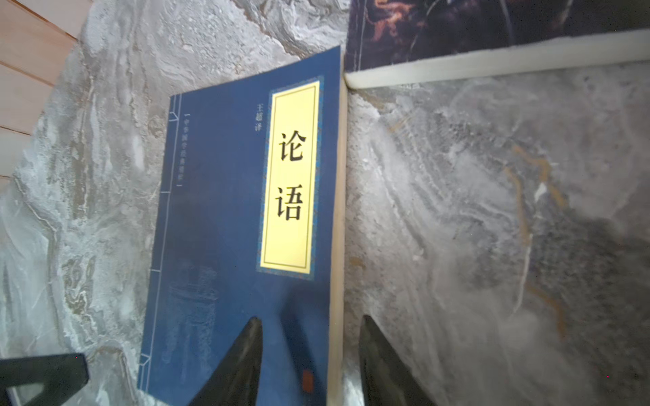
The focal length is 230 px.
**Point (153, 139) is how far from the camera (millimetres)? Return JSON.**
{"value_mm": 186}

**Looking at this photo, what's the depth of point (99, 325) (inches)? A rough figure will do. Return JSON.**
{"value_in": 7}

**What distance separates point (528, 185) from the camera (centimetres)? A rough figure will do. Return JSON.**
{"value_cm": 9}

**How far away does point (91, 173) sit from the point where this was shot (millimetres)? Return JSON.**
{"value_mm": 214}

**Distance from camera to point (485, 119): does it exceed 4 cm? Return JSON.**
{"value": true}

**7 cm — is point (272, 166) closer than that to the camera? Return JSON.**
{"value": false}

